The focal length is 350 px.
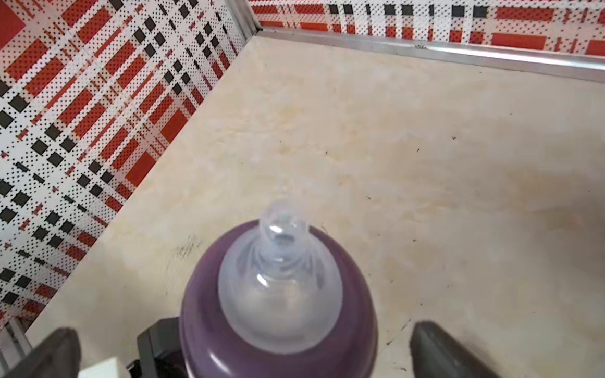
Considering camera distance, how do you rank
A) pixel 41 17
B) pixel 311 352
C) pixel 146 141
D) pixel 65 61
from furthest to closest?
pixel 146 141 → pixel 65 61 → pixel 41 17 → pixel 311 352

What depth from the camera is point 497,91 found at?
54.3 cm

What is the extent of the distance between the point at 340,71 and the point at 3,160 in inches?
22.85

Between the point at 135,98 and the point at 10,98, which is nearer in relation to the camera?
the point at 10,98

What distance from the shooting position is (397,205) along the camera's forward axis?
0.497 m

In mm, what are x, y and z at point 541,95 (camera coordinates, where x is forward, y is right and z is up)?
(523, 312, 121)

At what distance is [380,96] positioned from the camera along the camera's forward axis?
592 mm

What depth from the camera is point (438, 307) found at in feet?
1.409

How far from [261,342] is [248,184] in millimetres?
483

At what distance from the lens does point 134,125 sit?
646 millimetres

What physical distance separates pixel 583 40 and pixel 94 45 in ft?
2.408

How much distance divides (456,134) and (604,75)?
19.3cm

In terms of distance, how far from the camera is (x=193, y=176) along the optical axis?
0.616 metres

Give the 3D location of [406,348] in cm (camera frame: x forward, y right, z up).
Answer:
(41.7, 10.6, -15.7)

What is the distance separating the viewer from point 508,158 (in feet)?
1.616

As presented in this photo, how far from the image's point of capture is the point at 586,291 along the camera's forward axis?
1.342 feet

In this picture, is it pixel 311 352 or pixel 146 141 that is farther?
pixel 146 141

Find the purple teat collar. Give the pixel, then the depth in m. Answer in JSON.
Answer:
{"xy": [279, 367], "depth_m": 0.100}
